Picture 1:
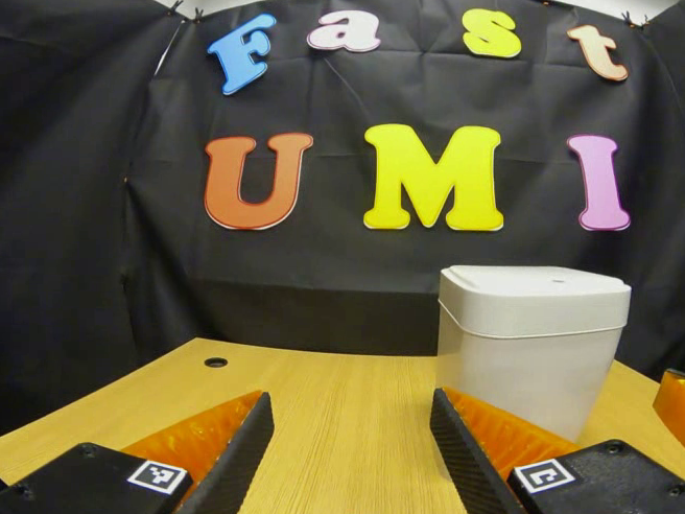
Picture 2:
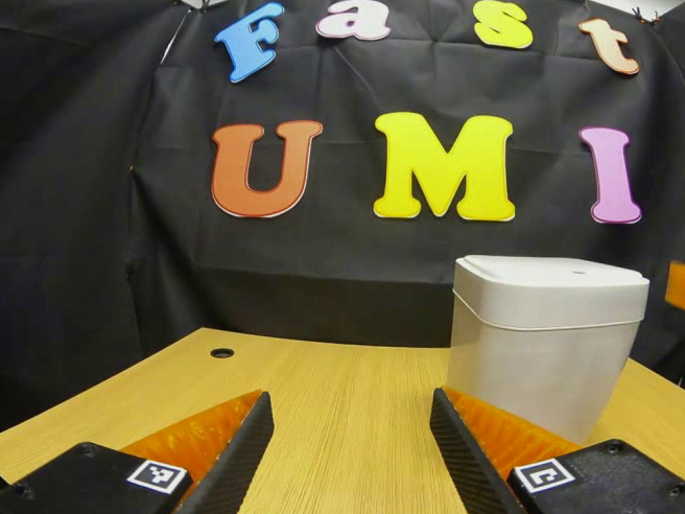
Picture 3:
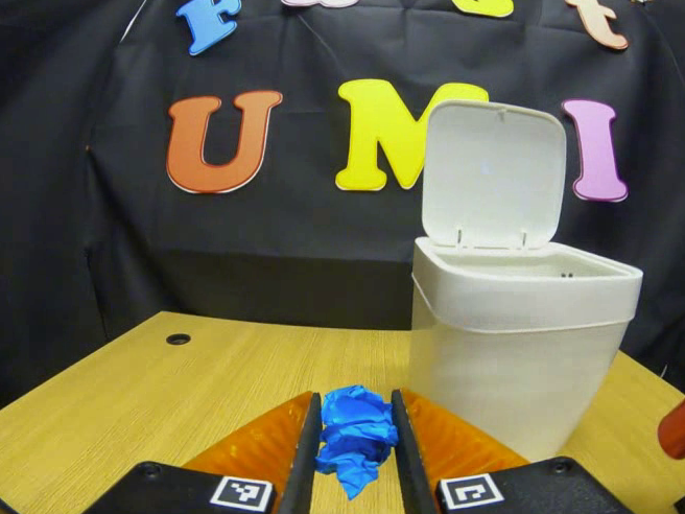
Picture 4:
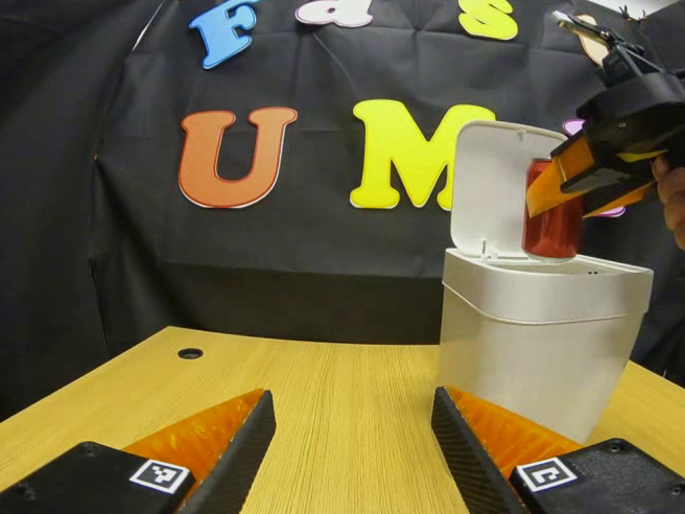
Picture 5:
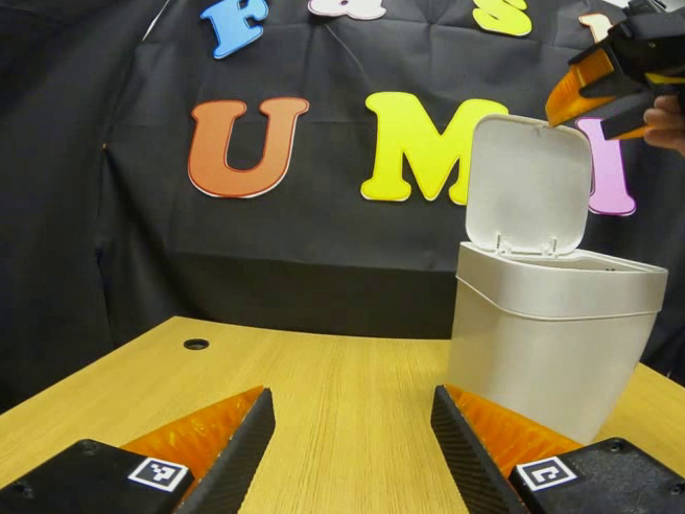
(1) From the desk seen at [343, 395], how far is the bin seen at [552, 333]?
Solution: approx. 334 mm
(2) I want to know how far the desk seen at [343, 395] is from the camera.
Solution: approx. 463 mm
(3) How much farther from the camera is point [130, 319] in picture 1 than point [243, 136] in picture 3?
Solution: 123 mm
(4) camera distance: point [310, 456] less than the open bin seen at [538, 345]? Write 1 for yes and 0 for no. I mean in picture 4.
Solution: 0
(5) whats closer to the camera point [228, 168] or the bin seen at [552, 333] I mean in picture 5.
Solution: the bin seen at [552, 333]
